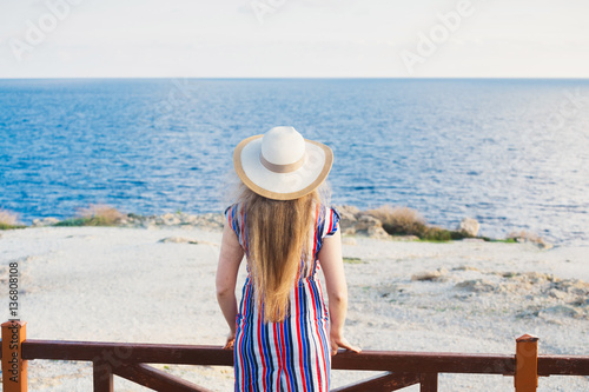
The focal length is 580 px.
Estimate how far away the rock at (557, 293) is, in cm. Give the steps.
Edges: (546, 290), (567, 297)
Real size: about 33.5 cm
Size in pixels = sqrt((567 - 546)^2 + (297 - 290)^2) = 22 px
Distance = focal length * real size / size in pixels = 580 * 33.5 / 22 = 883.2 cm
